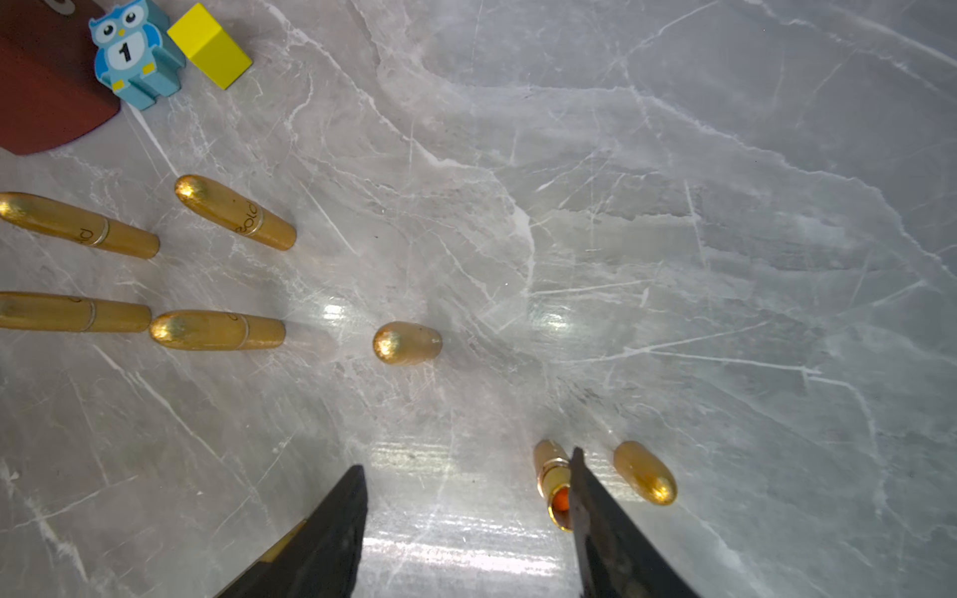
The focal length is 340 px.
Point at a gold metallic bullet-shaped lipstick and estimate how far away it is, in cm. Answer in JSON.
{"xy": [191, 329], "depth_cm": 15.5}
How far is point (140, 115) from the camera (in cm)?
25.7
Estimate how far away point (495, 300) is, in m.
0.204
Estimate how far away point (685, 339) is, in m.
0.188
